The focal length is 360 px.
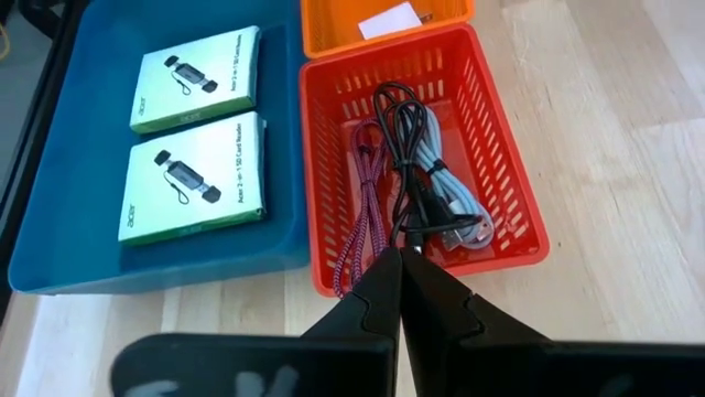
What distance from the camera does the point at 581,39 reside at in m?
0.260

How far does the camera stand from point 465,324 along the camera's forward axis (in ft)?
0.202

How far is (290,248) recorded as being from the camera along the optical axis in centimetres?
18.1

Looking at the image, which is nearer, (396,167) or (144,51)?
(396,167)

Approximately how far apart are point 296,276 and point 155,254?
114 millimetres

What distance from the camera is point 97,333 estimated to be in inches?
9.90

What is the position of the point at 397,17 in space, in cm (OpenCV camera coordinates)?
(3.1, -14.0, 26.8)

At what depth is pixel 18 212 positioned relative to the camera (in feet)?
0.988

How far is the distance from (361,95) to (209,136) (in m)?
0.123

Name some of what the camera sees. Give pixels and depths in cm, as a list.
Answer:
- blue tray (66, 221): 23.9 cm
- red basket (496, 165): 20.0 cm

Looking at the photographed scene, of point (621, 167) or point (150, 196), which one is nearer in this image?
point (621, 167)

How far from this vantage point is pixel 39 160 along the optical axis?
323 mm

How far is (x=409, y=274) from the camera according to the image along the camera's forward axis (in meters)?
0.085

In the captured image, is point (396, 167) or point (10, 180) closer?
point (396, 167)

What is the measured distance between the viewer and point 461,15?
0.233 meters

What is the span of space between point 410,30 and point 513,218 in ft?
0.436

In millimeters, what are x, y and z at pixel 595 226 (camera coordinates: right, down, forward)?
(142, 14, 209)

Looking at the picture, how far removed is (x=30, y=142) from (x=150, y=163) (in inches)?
5.62
